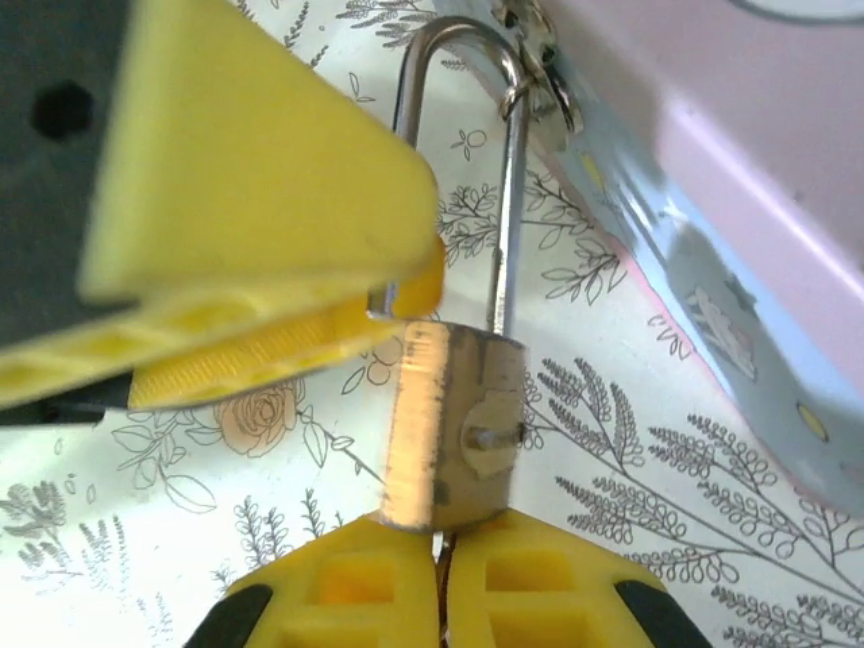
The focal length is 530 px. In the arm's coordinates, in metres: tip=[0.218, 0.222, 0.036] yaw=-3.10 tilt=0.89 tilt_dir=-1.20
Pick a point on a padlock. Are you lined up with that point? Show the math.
Padlock: at (452, 432)
Where the gripper would land if lowered straight down: (483, 526)
Gap right in the picture ≈ 0.013 m, after correcting for the viewing angle (in raw pixels, the point is left of the landing spot)
Gap up in the picture ≈ 0.010 m
Picture right, in the arm's axes = (cos(yaw), sin(yaw)) = (cos(-3.10), sin(-3.10)) = (-0.999, -0.042)
Picture up, in the arm's axes = (-sin(yaw), cos(yaw)) = (0.042, -0.999)
Move = gap right · picture right + gap up · picture up = 0.013 · (-0.999, -0.042) + 0.010 · (0.042, -0.999) = (-0.013, -0.011) m
Goal = tip + move = (0.218, 0.222) + (-0.013, -0.011) = (0.205, 0.211) m
Length of the move = √((-0.013)² + (-0.011)²) = 0.017 m
Lined up (within 0.02 m)? 0.017 < 0.02, so yes
